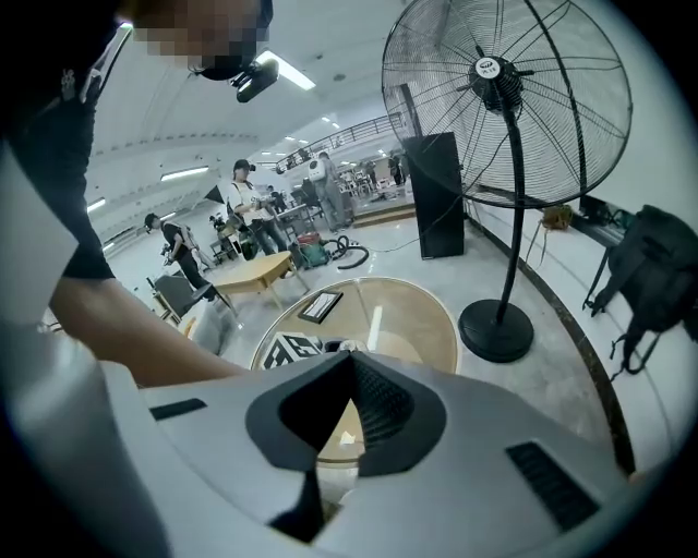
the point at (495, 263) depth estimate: 1.2 m
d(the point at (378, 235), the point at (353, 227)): 1.0 m
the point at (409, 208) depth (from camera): 3.1 m
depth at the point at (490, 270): 1.1 m
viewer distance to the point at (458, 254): 1.4 m
